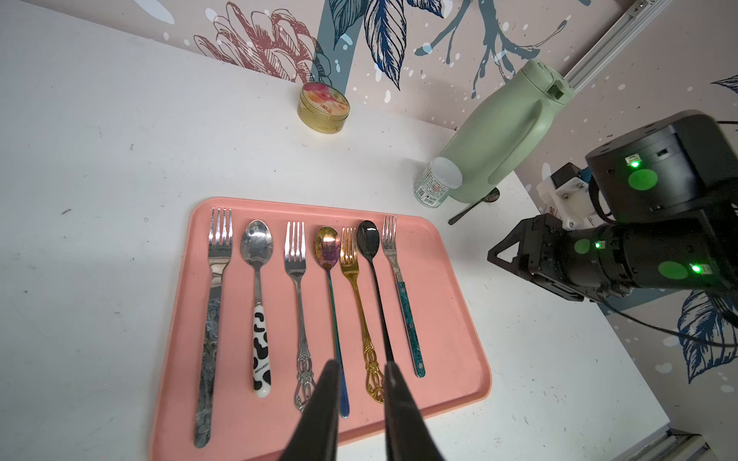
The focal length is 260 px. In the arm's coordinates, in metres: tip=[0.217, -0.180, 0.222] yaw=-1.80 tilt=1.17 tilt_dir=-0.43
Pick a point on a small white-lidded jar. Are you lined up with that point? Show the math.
Small white-lidded jar: pixel (436, 184)
Where the gripper would land if it went straight down: (275, 412)
Gap right in the image ≈ 0.215 m
Gap up in the image ≈ 0.326 m
Image right, in the arm's axes = (cos(yaw), sin(yaw)) = (cos(-1.80), sin(-1.80)) = (-0.227, -0.974)
Image up, in the arm's axes = (-sin(yaw), cos(yaw)) = (0.974, -0.227)
Move = gap right × image right + gap up × image up = 0.215 × (-0.227, -0.974) + 0.326 × (0.974, -0.227) = (0.269, -0.283) m
New position = tip + move = (0.217, -0.180) + (0.269, -0.283) = (0.486, -0.463) m
Distance to move = √(0.269² + (-0.283)²) = 0.390 m
Lined up (within 0.02 m)? 0.390 ≥ 0.02, so no
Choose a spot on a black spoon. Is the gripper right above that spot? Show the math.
Black spoon: pixel (369, 242)
Where the gripper would land if it went straight down: (275, 412)
Gap right in the image ≈ 0.094 m
Gap up in the image ≈ 0.196 m
Image right, in the arm's axes = (cos(yaw), sin(yaw)) = (cos(-1.80), sin(-1.80)) = (-0.227, -0.974)
Image up, in the arm's axes = (-sin(yaw), cos(yaw)) = (0.974, -0.227)
Move = gap right × image right + gap up × image up = 0.094 × (-0.227, -0.974) + 0.196 × (0.974, -0.227) = (0.170, -0.136) m
New position = tip + move = (0.217, -0.180) + (0.170, -0.136) = (0.387, -0.316) m
Distance to move = √(0.170² + (-0.136)²) = 0.218 m
Lined up (within 0.02 m)? 0.218 ≥ 0.02, so no
